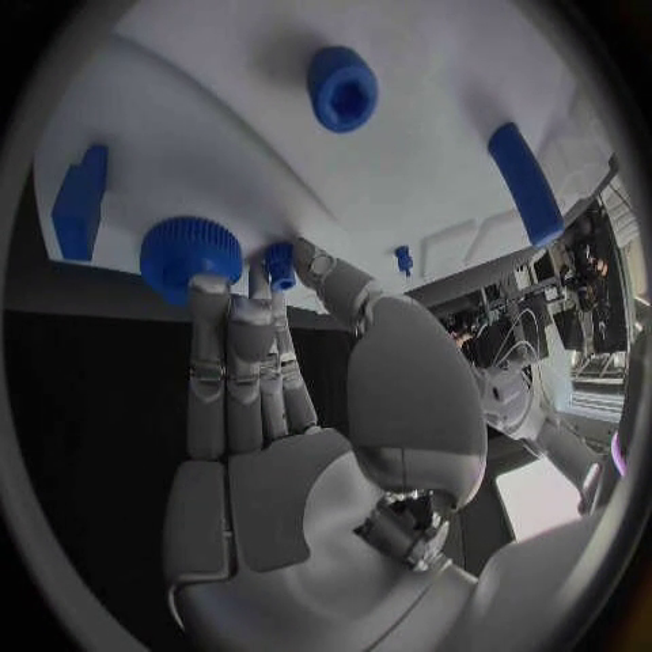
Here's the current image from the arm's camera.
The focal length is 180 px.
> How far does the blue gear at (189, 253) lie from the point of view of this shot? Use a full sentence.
From the viewpoint of this photo, the blue gear at (189, 253) is 7.4 centimeters away.
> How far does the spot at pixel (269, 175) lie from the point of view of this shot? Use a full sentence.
From the viewpoint of this photo, the spot at pixel (269, 175) is 6.6 centimeters away.
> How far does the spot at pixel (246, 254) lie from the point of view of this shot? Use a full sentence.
From the viewpoint of this photo, the spot at pixel (246, 254) is 11.4 centimeters away.
